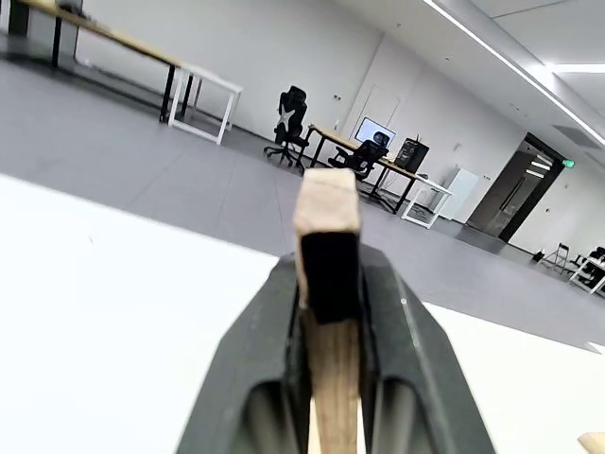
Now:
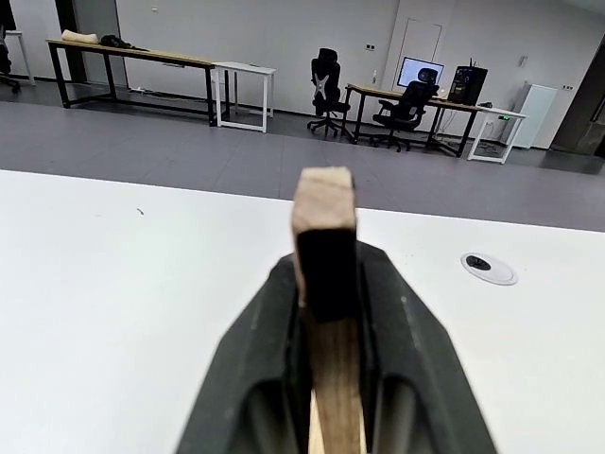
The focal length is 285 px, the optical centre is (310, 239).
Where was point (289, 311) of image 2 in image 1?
on the gripper
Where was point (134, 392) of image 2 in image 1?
out of view
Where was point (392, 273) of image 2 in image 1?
on the gripper
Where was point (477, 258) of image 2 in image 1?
hidden
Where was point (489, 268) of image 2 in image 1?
hidden
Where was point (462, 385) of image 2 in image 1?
on the gripper
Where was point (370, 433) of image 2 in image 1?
on the gripper
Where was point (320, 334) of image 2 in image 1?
on the gripper
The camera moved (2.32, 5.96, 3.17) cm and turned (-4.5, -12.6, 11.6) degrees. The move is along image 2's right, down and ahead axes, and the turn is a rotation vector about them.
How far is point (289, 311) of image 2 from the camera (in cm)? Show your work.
In image 1: it moves with the camera, so can't triangulate
Estimated depth ≈ 6.5 cm
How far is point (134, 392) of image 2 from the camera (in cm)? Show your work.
In image 1: out of view, so can't triangulate
Estimated depth ≈ 16.3 cm
